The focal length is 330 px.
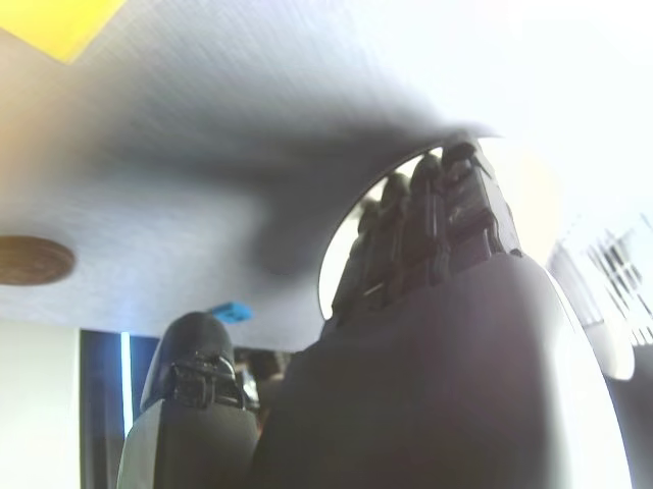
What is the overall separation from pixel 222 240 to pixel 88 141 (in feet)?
0.330

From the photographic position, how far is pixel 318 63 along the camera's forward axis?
126mm

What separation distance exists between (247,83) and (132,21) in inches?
1.52

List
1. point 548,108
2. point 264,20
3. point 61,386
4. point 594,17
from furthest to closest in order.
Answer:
point 61,386, point 548,108, point 594,17, point 264,20

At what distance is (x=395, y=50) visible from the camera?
130mm

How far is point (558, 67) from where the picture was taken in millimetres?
163

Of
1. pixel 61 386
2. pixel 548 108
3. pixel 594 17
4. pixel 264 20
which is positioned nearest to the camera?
pixel 264 20

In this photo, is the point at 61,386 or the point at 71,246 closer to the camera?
the point at 71,246

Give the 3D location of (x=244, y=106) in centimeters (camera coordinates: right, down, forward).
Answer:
(-4.1, -6.1, 13.3)

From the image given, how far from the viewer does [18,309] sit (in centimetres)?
21.9

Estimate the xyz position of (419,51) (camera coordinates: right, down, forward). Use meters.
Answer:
(0.028, -0.083, 0.133)

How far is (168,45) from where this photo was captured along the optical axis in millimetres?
104

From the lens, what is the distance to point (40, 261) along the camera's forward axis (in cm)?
17.3

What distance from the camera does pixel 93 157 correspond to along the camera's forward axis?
13.3 centimetres

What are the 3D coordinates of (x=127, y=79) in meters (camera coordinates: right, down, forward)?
(-0.074, -0.060, 0.110)

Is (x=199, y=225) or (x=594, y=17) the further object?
(x=199, y=225)

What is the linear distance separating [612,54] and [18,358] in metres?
0.670

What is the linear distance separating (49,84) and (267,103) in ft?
0.230

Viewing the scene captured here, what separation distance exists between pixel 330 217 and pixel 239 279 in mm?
105

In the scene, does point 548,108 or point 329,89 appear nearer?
point 329,89

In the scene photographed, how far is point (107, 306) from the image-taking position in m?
0.255

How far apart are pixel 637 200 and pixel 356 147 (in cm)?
40.3

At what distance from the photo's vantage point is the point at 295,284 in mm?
328
